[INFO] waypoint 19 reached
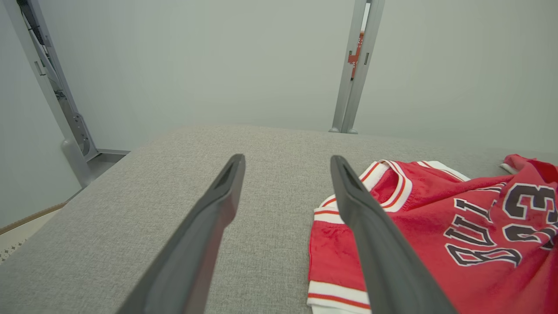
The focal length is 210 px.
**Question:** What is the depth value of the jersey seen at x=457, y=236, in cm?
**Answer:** 22.1 cm

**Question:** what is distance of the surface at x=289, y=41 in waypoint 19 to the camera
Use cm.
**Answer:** 64.6 cm

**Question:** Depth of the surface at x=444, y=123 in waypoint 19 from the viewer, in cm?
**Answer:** 74.6 cm

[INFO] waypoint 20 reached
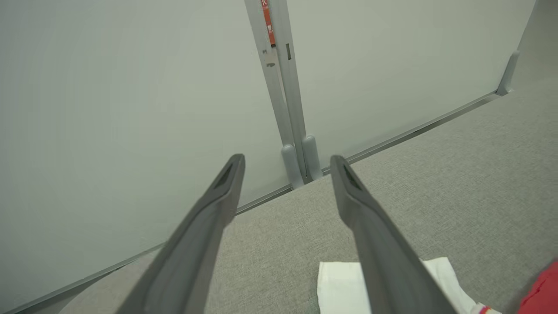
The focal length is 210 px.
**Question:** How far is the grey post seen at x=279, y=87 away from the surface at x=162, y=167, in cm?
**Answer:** 34.6 cm

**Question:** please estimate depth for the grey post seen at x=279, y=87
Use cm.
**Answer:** 51.1 cm

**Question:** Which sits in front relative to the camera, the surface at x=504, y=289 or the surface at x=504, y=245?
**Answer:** the surface at x=504, y=289

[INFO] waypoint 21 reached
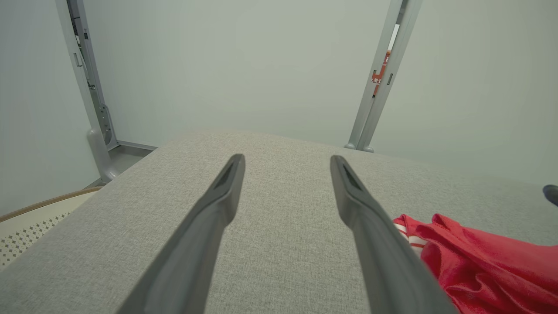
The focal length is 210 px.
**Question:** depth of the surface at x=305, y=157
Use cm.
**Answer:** 39.7 cm

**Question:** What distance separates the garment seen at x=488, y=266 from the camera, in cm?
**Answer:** 16.4 cm

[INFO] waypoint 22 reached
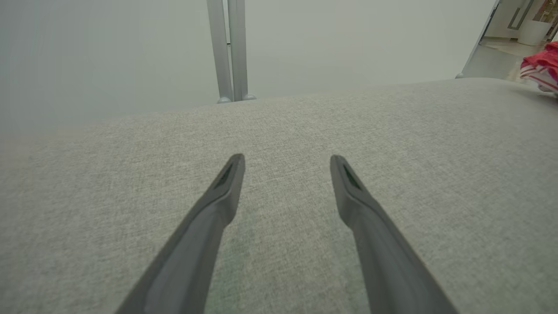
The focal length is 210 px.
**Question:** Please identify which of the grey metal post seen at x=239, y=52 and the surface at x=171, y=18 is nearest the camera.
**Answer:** the surface at x=171, y=18

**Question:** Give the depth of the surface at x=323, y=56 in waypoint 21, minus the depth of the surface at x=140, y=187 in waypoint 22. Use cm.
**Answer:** 52.9 cm

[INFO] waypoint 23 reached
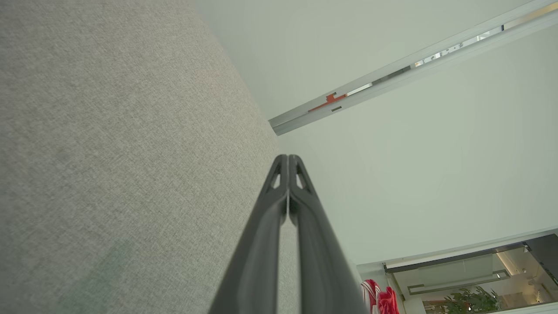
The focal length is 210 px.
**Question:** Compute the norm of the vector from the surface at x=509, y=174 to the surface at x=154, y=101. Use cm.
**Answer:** 114.6 cm

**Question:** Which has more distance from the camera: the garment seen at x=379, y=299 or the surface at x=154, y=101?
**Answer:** the garment seen at x=379, y=299

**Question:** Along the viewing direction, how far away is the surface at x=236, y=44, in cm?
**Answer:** 67.2 cm

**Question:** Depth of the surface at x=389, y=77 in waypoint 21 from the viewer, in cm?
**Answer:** 66.5 cm

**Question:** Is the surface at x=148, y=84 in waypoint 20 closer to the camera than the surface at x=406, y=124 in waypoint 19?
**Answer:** yes

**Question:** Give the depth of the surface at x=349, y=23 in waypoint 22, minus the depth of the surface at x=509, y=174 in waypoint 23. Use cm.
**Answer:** -19.4 cm

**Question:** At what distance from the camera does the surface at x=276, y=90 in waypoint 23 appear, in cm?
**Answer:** 73.4 cm

